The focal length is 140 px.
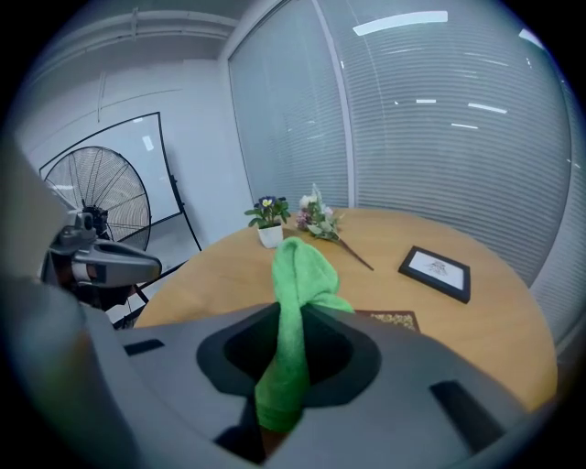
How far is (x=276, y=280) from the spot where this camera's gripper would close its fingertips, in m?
0.017

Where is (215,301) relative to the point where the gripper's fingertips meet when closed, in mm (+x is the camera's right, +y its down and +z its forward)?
(-151, 81, 131)

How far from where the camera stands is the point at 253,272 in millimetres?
310

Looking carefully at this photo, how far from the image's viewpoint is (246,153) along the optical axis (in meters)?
1.164

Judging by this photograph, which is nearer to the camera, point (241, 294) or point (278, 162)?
point (241, 294)

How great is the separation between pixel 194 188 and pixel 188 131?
1.868 feet

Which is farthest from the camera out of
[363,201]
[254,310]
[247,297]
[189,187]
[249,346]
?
[189,187]

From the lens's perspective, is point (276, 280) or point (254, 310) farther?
point (276, 280)

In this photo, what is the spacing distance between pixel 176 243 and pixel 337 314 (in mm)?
1498

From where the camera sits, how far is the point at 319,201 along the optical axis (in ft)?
1.428

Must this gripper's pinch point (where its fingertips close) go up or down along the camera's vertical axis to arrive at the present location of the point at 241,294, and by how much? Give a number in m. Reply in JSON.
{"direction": "down", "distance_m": 0.066}

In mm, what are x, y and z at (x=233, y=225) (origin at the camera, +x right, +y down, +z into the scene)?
(-681, -94, 1446)

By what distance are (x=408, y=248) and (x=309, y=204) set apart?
306mm

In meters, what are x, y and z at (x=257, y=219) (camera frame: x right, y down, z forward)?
(-0.101, -0.041, 0.368)

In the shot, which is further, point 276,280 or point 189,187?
point 189,187

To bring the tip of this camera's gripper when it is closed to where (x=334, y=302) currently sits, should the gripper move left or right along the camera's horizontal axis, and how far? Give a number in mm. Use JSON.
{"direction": "right", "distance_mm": 39}

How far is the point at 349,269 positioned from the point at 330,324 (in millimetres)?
229

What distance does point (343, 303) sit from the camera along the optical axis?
0.106 m

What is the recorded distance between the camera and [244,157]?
47.48 inches

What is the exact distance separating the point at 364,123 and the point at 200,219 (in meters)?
1.496

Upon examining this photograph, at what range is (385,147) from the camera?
1.577 ft

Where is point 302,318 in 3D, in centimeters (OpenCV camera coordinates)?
(0.6, 6.3, 9.4)

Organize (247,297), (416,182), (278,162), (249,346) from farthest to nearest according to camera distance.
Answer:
1. (278,162)
2. (416,182)
3. (247,297)
4. (249,346)

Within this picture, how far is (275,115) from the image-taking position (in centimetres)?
78.2

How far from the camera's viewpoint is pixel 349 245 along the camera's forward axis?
1.183 feet

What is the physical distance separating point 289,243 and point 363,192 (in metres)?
0.664

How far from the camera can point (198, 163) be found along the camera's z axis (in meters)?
1.076
